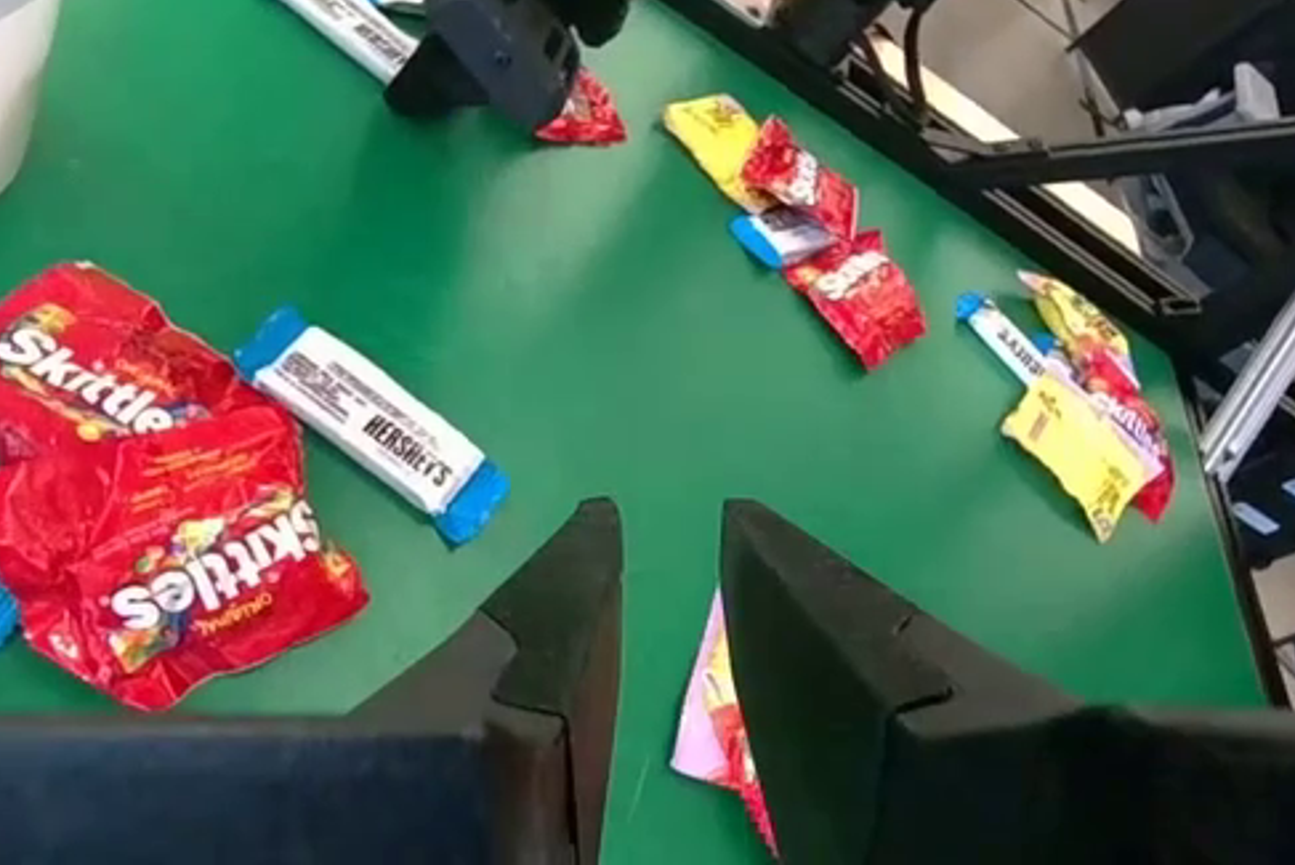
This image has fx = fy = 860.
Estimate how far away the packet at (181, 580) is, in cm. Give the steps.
Real size ≈ 6.6 cm
Opposite edges: (120, 442), (221, 671)
Size in the image = sqrt((221 - 120)^2 + (671 - 442)^2) = 250 px
Distance from the camera = focal length * real size / size in the image = 860 * 6.6 / 250 = 22.7 cm
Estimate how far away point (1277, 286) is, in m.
0.578
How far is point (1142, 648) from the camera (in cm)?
42.6
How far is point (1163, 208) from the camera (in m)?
2.054
